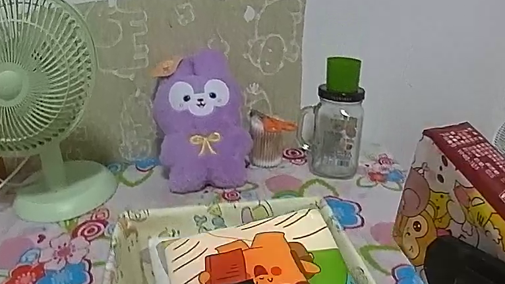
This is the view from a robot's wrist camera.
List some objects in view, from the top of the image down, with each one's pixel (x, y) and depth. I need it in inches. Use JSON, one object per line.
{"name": "purple plush toy", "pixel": [198, 107], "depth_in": 22.9}
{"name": "glass mason jar", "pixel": [329, 130], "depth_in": 24.3}

